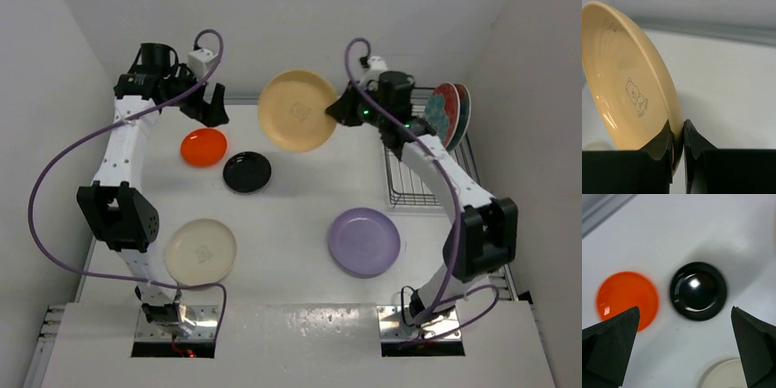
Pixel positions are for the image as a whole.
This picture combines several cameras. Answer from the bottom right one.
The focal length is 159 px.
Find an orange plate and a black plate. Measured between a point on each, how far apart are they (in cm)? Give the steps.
Orange plate: at (625, 297), depth ≈ 39.4 cm
Black plate: at (699, 291), depth ≈ 40.8 cm
Difference in the image plane ≈ 18.4 cm
Depth difference = 40.8 - 39.4 = 1.4 cm
Straight-line distance = sqrt(difference in the image plane^2 + depth difference^2) = sqrt(18.4^2 + 1.4^2) = 18.5 cm
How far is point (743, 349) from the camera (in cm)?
11.5
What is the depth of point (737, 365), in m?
0.411
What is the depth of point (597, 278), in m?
0.392
